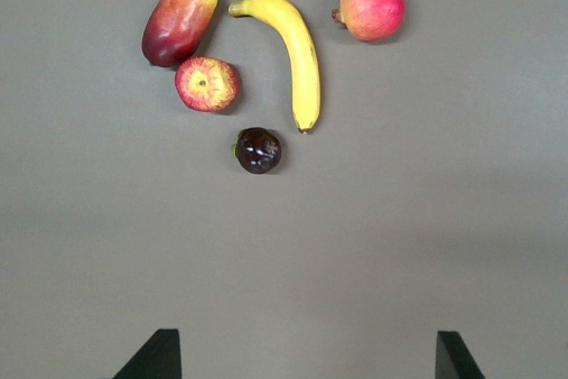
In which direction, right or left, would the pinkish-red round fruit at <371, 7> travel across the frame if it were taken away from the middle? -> right
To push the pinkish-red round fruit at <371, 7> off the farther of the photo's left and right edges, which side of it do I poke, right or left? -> right
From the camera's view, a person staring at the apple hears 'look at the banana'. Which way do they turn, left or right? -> right
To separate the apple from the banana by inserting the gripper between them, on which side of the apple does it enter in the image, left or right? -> right
